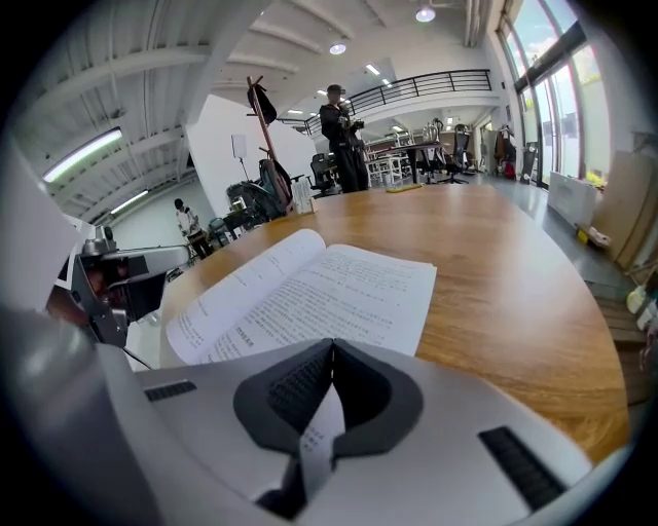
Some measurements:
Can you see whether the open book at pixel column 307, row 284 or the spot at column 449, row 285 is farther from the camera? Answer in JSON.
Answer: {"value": "open book at pixel column 307, row 284"}
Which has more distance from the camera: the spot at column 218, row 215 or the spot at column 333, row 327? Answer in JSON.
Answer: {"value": "spot at column 218, row 215"}
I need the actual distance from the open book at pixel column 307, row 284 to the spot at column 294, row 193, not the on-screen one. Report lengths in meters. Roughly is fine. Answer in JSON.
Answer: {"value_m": 0.6}
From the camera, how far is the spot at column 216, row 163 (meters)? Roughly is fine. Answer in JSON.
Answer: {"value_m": 2.1}
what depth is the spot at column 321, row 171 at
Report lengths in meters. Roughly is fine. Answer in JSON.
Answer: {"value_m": 3.1}
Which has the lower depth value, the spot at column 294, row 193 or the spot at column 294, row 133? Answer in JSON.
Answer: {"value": "spot at column 294, row 193"}
